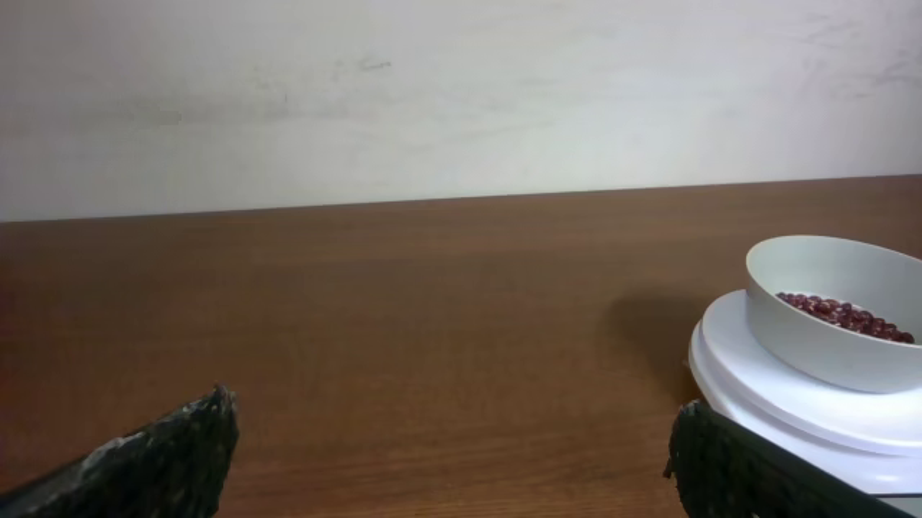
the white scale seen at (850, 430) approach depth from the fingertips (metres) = 0.113
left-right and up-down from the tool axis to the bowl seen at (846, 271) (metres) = right by 0.271 / down by 0.078
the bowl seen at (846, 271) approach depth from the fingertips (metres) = 0.219
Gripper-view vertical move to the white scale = down
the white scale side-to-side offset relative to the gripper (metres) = right by 0.210
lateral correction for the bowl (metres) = right by 0.271
